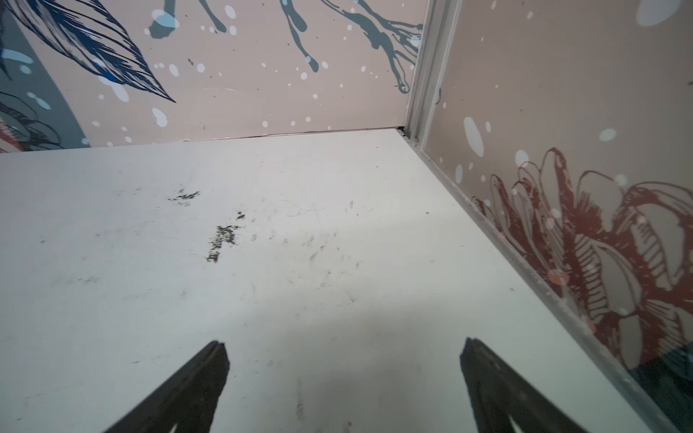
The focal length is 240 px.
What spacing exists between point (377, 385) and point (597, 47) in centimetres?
31.5

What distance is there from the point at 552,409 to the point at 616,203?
0.241 metres

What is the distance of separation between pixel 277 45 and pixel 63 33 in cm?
27.3

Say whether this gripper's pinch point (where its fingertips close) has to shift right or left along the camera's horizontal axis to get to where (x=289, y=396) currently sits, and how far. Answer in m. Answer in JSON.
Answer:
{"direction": "left", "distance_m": 0.036}

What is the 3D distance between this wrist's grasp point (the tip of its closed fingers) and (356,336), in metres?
0.104

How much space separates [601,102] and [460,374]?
0.807 feet

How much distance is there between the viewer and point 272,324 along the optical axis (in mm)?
193

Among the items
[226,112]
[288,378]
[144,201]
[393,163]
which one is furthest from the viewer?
[226,112]

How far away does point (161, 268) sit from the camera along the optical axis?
0.732ft

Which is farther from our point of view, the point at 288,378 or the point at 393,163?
the point at 393,163

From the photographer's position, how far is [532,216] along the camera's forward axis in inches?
11.32

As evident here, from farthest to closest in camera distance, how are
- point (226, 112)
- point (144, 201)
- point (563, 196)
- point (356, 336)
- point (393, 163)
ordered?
point (226, 112), point (393, 163), point (144, 201), point (563, 196), point (356, 336)

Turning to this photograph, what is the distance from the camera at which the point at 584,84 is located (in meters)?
0.222

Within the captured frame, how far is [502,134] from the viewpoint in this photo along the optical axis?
1.035ft

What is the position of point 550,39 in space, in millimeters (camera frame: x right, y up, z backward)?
(206, 163, -244)

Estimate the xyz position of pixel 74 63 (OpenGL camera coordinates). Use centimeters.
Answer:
(-37.8, 19.5, -33.9)

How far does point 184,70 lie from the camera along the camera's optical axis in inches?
14.68

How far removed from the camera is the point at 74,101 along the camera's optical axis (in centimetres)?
36.1

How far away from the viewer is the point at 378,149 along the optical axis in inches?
15.96

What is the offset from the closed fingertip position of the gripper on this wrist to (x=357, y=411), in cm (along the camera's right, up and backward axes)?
(0.9, -6.9, -6.2)

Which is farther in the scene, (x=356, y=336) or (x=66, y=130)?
(x=66, y=130)

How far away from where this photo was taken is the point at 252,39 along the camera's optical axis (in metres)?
0.369

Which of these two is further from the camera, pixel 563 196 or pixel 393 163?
pixel 393 163

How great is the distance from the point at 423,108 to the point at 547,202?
0.884ft

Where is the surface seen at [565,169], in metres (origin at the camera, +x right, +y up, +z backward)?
(0.224, 0.041, -0.247)

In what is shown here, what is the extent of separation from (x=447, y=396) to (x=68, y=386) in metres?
0.249

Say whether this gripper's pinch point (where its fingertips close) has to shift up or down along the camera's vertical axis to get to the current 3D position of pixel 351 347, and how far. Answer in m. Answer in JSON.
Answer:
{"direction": "down", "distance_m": 0.045}
